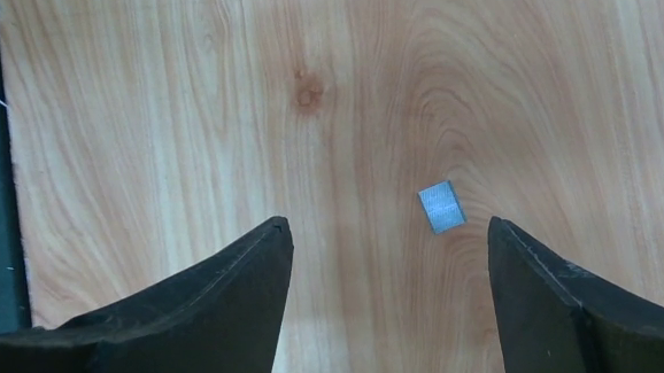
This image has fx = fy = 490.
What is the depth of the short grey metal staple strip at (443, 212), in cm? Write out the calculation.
Real size ~ 1.8 cm
Endpoints: (432, 185), (451, 229)
Size in pixels = sqrt((451 - 432)**2 + (229 - 185)**2) = 48 px
Depth = focal length * real size / size in pixels = 490 * 1.8 / 48 = 18.4 cm
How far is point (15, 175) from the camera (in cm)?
18.6
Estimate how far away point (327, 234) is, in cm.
18.4
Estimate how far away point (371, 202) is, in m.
0.184
